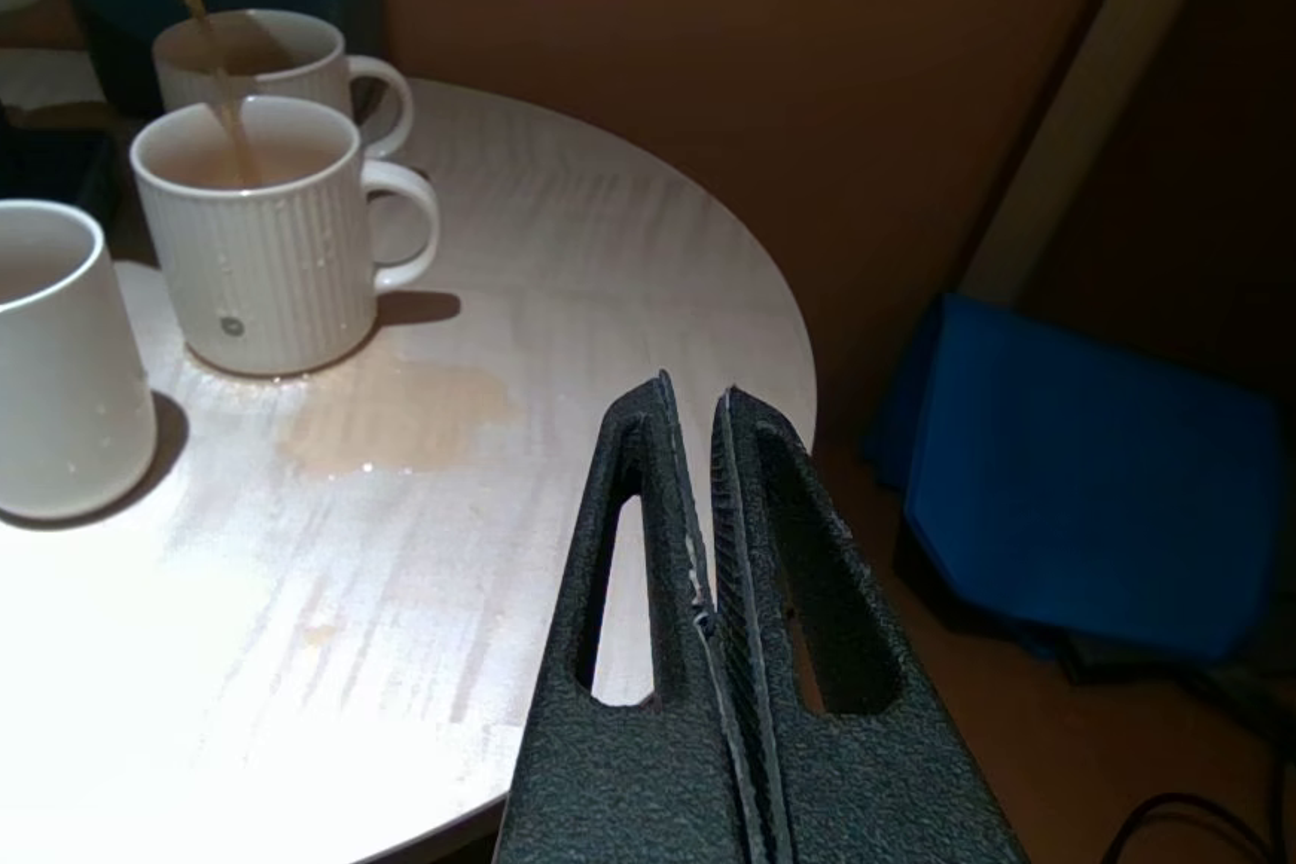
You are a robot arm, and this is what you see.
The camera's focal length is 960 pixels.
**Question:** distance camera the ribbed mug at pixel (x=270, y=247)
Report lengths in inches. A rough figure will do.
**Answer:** About 15 in from the camera.

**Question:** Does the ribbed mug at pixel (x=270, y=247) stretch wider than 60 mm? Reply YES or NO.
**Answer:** YES.

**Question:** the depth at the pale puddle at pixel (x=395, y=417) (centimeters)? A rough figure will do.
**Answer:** 42 cm.

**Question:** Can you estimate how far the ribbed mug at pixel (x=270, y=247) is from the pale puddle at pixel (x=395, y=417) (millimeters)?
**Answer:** approx 86 mm

